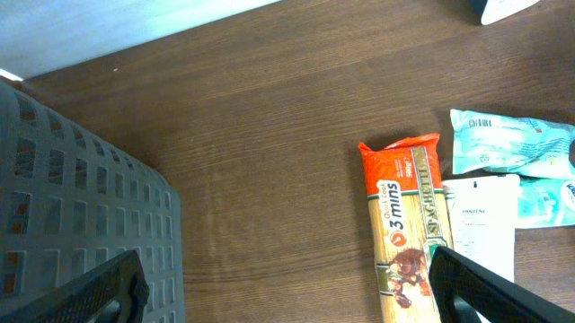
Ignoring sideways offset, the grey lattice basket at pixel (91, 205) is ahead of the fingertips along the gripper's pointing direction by 122 millimetres.
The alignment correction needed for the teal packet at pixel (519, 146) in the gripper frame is 255 millimetres right and 52 millimetres down.
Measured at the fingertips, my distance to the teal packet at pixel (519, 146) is 343 millimetres.
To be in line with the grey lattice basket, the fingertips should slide 158 millimetres left.
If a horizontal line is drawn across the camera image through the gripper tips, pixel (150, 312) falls below it.
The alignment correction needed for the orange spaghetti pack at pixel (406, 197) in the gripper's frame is 132 millimetres right and 105 millimetres down.
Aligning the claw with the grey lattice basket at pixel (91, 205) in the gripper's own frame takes 158 millimetres left and 61 millimetres down.
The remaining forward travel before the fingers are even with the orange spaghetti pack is 202 millimetres.
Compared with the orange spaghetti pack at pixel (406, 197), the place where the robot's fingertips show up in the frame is lower.
